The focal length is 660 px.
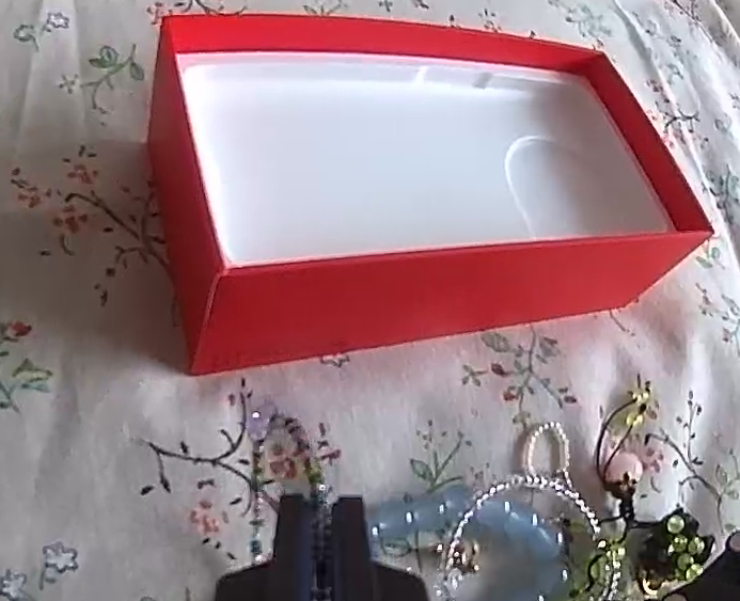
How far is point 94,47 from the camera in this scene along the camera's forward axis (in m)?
0.23

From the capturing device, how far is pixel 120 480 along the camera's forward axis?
0.523 ft

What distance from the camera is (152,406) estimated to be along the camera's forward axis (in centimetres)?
17.3

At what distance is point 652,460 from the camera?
222 millimetres

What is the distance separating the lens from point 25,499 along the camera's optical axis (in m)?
0.15

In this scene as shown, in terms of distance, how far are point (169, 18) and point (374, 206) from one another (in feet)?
0.27

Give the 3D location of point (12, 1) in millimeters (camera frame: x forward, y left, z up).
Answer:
(217, 141, 125)

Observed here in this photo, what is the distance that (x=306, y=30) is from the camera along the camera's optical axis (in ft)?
0.65

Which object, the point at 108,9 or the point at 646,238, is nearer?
the point at 646,238

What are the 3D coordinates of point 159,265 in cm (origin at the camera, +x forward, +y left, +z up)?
(19.7, 6.5, 1.2)

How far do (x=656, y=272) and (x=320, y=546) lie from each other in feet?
0.59

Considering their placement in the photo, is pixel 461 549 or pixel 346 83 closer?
pixel 461 549

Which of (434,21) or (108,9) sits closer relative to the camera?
(108,9)

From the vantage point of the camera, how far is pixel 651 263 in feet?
0.72

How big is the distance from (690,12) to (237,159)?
40.6 cm

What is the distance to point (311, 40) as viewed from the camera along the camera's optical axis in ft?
0.66

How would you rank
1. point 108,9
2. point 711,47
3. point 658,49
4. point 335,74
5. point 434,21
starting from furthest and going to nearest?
point 711,47, point 658,49, point 434,21, point 108,9, point 335,74

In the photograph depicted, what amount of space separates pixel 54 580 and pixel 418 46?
20.2cm

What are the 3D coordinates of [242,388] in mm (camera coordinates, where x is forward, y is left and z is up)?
(186, 37, -25)

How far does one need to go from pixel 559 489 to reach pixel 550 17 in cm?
26.1

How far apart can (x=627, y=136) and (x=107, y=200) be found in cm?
19.7

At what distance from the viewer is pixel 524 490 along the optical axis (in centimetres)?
20.2

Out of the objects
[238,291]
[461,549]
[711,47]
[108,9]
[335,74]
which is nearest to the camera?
[238,291]
